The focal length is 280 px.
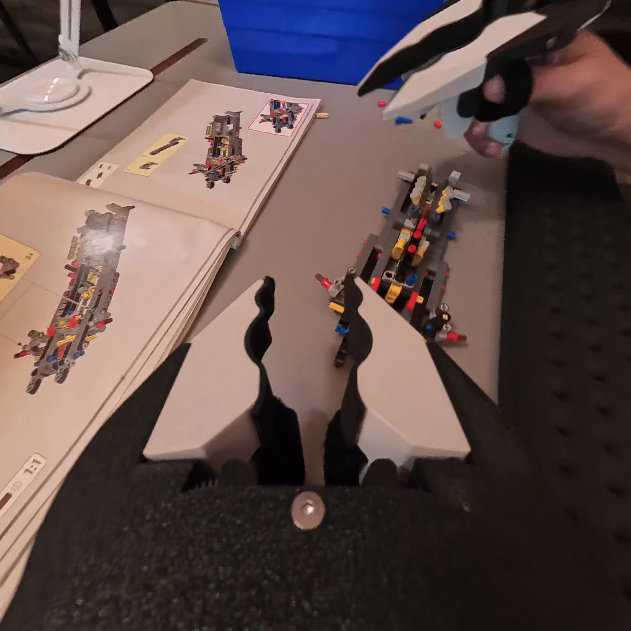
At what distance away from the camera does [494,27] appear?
183 mm

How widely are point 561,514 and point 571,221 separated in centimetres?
23.6

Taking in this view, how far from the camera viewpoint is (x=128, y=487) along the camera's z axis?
0.056m

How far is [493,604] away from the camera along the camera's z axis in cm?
4.1

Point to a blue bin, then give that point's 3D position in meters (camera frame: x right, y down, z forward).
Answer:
[322,28], at (0.008, -0.369, 0.360)

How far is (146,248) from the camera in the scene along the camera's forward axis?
9.12 inches

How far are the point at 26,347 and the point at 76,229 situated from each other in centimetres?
9.9

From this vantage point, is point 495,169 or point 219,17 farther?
point 219,17

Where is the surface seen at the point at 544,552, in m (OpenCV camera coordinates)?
(0.039, 0.040, 0.049)

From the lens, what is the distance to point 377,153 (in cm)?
32.9

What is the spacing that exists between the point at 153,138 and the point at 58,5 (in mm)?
3777

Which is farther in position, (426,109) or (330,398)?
(426,109)

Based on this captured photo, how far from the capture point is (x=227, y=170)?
299mm

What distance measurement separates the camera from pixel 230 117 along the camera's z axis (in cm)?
35.4

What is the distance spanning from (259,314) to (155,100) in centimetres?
43.9

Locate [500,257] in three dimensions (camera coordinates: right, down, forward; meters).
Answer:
(0.167, -0.052, 0.256)

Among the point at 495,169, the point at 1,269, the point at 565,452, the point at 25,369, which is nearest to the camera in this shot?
the point at 565,452

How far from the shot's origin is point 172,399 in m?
0.074
